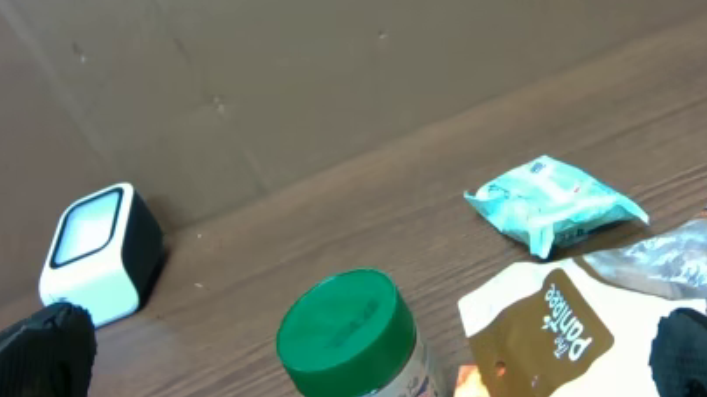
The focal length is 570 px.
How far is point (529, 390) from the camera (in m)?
0.257
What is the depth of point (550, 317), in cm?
28.5
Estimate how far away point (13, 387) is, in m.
0.075
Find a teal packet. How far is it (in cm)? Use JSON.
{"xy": [545, 201], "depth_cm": 38.7}
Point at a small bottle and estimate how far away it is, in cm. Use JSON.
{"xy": [354, 355], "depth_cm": 25.1}
